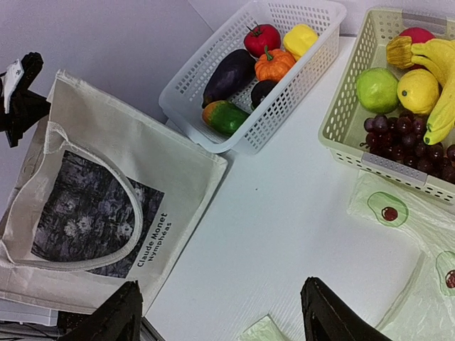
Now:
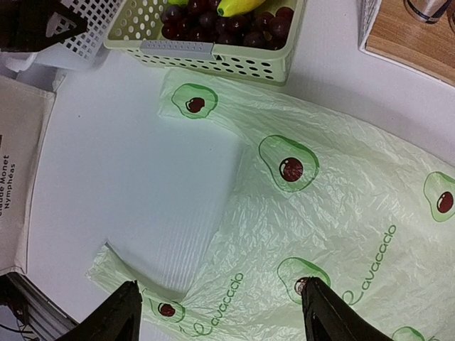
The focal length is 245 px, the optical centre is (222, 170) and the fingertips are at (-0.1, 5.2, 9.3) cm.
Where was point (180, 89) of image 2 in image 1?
[375, 195]
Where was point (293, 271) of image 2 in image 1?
out of view
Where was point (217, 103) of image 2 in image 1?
[407, 216]
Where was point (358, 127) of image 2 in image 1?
out of view
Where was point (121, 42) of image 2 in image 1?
[334, 143]
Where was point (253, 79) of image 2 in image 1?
[433, 198]
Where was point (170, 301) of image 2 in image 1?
out of view
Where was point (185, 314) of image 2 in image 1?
out of view
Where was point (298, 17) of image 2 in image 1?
out of view
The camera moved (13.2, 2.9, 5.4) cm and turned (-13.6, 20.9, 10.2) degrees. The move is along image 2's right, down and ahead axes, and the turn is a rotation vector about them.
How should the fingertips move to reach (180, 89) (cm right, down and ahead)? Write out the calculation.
Same point in image 1: (375, 195)
Lens distortion: too large to triangulate
Estimated depth: about 26.7 cm
Right of the camera: about -4.8 cm
Down from the camera: about -9.3 cm
From the fingertips = (right, down, depth) - fingertips = (-4.8, -9.3, 26.7) - (-0.1, 5.2, 9.3) = (-4.7, -14.5, 17.4) cm
Between the fingers? no
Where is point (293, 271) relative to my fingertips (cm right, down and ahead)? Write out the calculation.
Same point in image 1: out of view, so can't triangulate
Estimated depth: about 22.9 cm
Right of the camera: about 7.3 cm
Down from the camera: about 10.3 cm
From the fingertips = (right, down, depth) - fingertips = (7.3, 10.3, 22.9) - (-0.1, 5.2, 9.3) = (7.4, 5.1, 13.6) cm
Between the fingers? no
